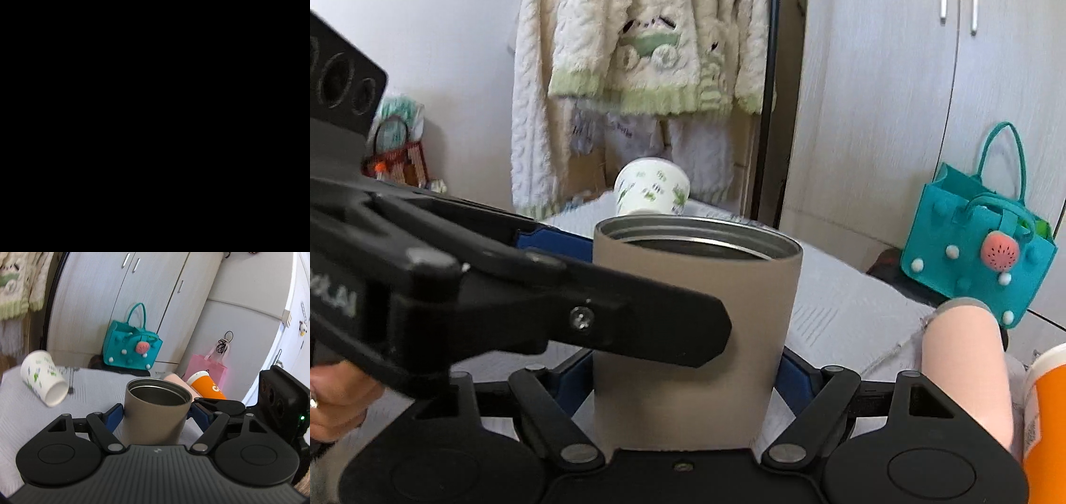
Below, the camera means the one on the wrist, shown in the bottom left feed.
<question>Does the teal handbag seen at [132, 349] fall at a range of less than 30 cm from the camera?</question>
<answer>no</answer>
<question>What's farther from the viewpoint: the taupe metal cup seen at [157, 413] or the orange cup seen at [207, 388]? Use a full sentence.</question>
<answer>Looking at the taupe metal cup seen at [157, 413] and the orange cup seen at [207, 388], the one further back is the orange cup.</answer>
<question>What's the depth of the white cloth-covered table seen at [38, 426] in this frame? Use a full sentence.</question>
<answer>The white cloth-covered table seen at [38, 426] appears at a camera distance of 14.4 cm.</answer>
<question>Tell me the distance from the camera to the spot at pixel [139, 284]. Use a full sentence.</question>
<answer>From the viewpoint of this photo, the spot at pixel [139, 284] is 74.4 cm away.</answer>
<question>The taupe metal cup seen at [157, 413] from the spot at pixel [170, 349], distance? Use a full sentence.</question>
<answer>A straight line from the taupe metal cup seen at [157, 413] to the spot at pixel [170, 349] would be 104.8 cm long.</answer>
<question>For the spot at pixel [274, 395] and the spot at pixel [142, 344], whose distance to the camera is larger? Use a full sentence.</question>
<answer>Between the spot at pixel [142, 344] and the spot at pixel [274, 395], the one that lies farther from the camera is the spot at pixel [142, 344].</answer>
